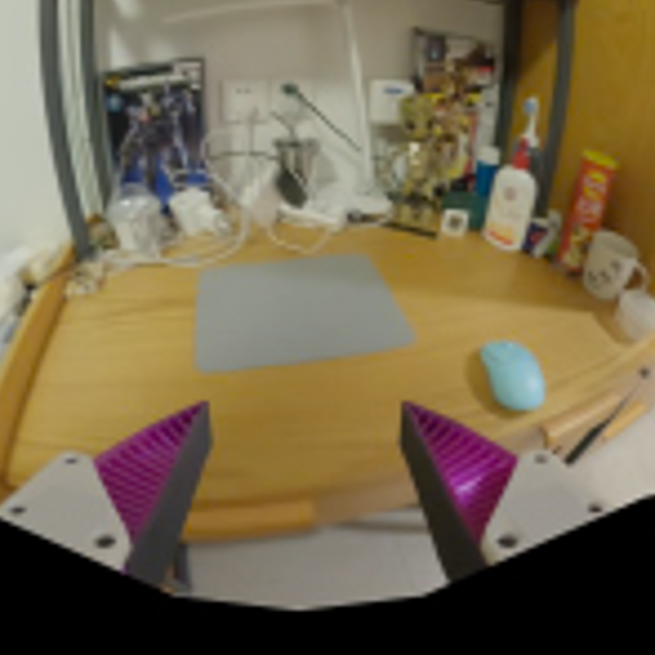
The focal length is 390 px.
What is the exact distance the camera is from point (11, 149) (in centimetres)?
56.2

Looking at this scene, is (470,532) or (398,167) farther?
(398,167)

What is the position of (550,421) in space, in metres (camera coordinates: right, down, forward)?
(0.257, 0.119, 0.389)

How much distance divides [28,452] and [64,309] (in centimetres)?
25.2

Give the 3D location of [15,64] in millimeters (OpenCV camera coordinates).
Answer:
(-629, -493, 444)

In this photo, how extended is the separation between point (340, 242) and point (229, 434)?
15.42 inches

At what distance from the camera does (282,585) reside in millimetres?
863

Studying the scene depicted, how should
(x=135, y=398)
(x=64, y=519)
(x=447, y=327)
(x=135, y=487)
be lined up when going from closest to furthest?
1. (x=64, y=519)
2. (x=135, y=487)
3. (x=135, y=398)
4. (x=447, y=327)

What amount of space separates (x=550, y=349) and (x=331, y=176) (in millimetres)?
570

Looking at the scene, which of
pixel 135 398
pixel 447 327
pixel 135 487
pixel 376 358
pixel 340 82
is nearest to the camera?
pixel 135 487

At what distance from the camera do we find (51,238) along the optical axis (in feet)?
2.38

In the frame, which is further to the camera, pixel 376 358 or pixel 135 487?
pixel 376 358

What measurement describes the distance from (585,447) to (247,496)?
672 mm

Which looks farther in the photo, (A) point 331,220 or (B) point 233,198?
(B) point 233,198

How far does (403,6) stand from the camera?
1.860ft

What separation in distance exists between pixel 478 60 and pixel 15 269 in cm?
105.7

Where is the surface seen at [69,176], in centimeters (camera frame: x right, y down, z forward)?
(-39.4, -21.5, 46.4)

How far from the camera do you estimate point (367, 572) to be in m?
0.90

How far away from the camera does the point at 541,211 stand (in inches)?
27.97

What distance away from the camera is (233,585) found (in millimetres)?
849

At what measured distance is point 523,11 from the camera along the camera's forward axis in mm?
552

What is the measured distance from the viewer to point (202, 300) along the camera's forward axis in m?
0.52

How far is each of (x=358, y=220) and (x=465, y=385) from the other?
388 millimetres
